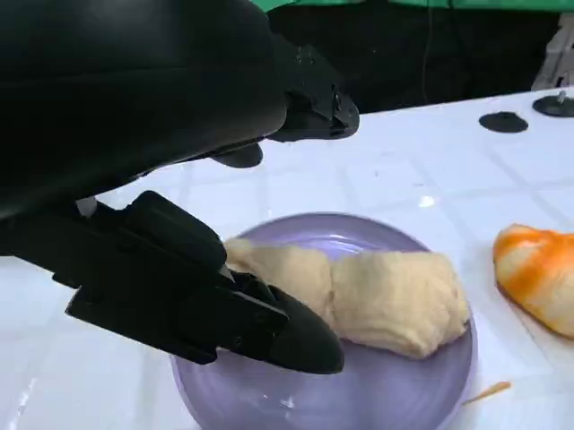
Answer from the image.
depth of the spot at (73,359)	10.3 in
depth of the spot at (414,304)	8.1 in
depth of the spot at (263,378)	8.9 in
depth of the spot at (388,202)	14.0 in
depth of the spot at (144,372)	9.7 in
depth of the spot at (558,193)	13.2 in
